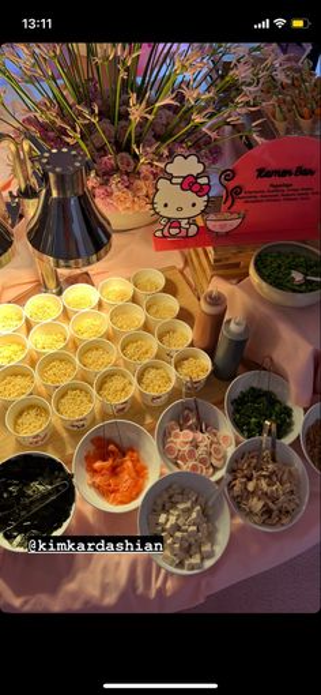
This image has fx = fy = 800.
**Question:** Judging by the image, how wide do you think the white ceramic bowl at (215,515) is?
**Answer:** 20.1 cm

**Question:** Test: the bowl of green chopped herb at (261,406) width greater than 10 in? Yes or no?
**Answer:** no

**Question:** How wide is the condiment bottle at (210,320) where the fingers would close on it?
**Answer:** 5.9 cm

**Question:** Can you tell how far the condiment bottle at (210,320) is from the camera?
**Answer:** 178.8 cm

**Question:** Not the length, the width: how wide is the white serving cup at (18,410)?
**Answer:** 9.9 cm

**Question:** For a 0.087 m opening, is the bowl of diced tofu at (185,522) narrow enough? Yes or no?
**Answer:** no

